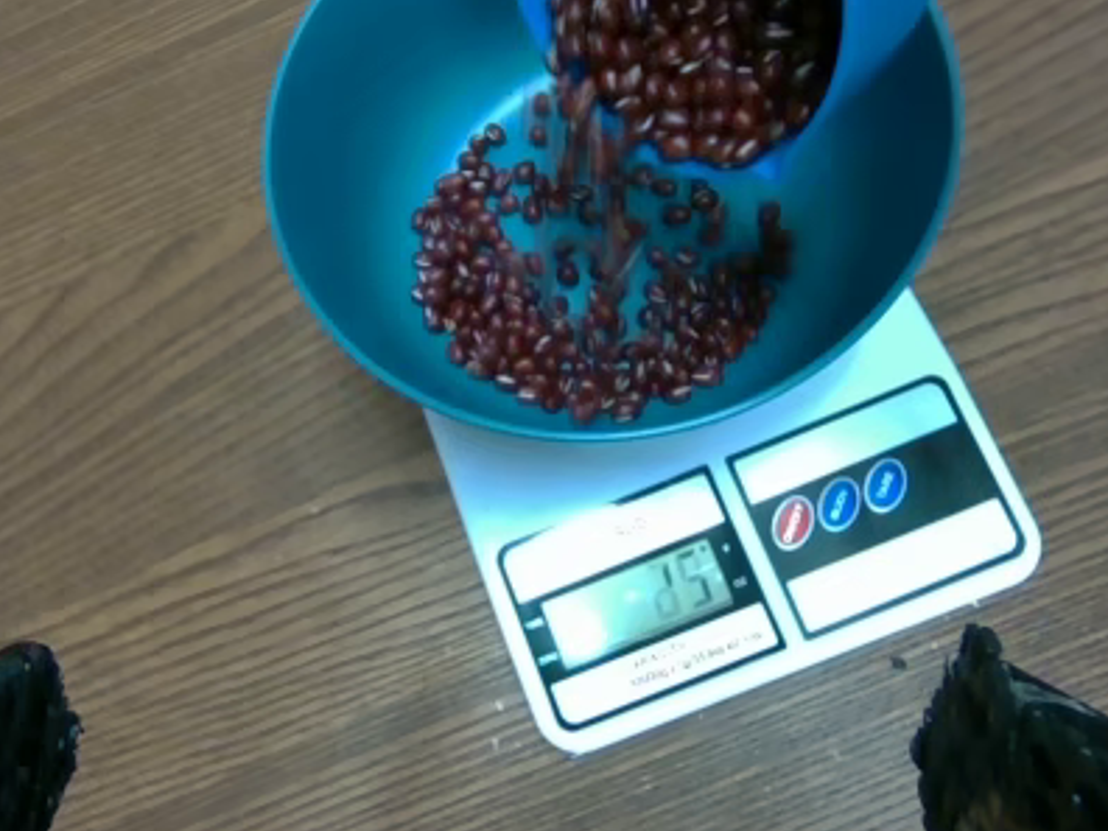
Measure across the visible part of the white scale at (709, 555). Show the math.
Real size ≈ 15.3 cm
Opposite edges: (486, 591), (974, 411)
Apparent size = √((974 - 486)² + (591 - 411)²) = 520 px
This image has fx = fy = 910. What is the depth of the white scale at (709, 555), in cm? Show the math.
Distance = focal length · real size / apparent size = 910 · 15.3 / 520 = 26.8 cm
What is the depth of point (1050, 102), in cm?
31.2
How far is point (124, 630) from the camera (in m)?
0.30
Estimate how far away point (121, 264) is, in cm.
34.9
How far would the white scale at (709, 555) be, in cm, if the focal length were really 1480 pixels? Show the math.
Distance = focal length · real size / apparent size = 1480 · 15.3 / 520 = 43.5 cm
